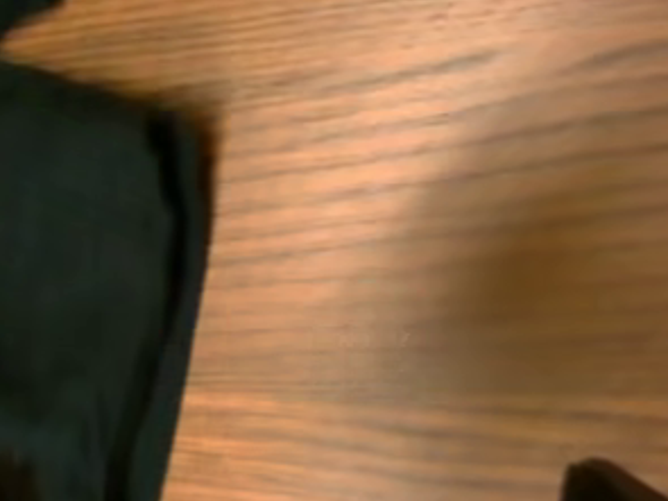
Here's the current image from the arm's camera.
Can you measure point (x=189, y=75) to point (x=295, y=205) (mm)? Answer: ~62 millimeters
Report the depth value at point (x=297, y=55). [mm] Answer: ~256 millimeters
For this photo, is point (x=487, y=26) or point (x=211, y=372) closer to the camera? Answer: point (x=487, y=26)
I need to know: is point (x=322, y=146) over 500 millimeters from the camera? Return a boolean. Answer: false
